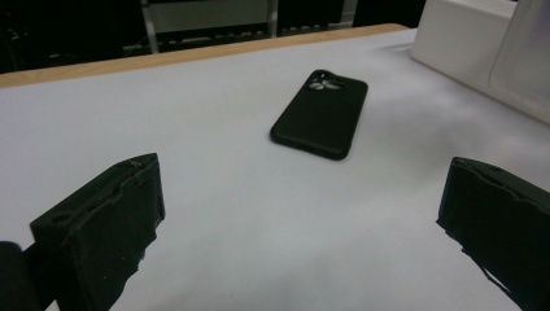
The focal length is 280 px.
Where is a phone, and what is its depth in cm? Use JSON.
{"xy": [315, 125], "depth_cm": 28.3}
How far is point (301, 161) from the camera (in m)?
0.256
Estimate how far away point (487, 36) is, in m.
0.355
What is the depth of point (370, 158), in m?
0.265
